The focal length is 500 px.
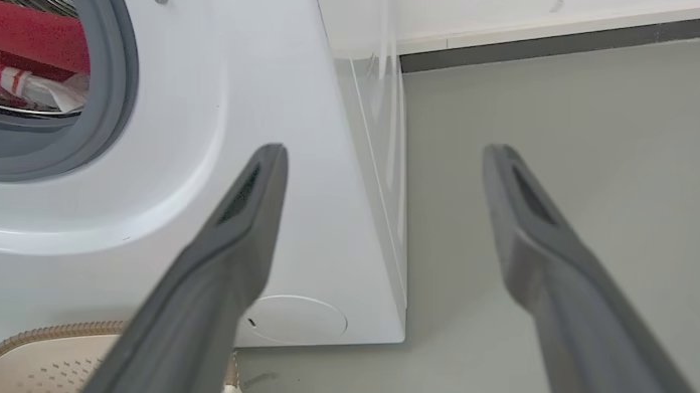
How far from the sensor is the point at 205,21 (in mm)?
313

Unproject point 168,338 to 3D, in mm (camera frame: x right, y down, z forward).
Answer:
(-25, 19, 71)

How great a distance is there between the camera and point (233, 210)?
0.10 m

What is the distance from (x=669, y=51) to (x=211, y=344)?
1056mm

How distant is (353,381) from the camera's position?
60.0 centimetres

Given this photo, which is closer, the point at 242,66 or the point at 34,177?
the point at 242,66

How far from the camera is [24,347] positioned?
546 millimetres

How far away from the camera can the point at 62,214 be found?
1.592 feet

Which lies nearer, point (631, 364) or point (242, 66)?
point (631, 364)

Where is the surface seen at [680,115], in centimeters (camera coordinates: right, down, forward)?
(54.0, -13.1, 76.6)

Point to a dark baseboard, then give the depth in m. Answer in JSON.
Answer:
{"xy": [590, 38], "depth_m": 0.898}

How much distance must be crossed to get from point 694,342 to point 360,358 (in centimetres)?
37.4

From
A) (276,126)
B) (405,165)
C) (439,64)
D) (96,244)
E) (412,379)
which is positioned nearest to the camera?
(276,126)

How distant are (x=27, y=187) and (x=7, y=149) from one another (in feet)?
0.13

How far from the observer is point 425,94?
944 mm

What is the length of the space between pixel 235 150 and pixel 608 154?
0.61m

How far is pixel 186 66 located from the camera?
345 mm

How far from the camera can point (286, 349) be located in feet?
2.11
